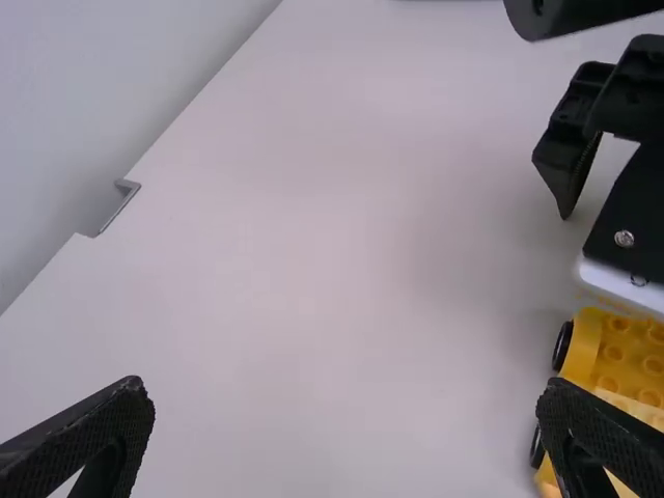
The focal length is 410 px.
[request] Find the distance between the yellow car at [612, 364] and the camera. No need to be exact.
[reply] Approx. 190 mm.
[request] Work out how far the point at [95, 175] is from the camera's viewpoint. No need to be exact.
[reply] Approx. 393 mm.
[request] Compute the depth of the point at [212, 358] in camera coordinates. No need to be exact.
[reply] Approx. 264 mm.
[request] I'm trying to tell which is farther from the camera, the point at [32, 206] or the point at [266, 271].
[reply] The point at [32, 206].
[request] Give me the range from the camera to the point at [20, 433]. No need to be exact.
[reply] Approx. 265 mm.
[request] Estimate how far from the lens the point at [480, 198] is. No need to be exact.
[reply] Approx. 287 mm.
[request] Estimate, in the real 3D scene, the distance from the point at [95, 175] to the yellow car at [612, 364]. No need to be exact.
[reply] Approx. 439 mm.
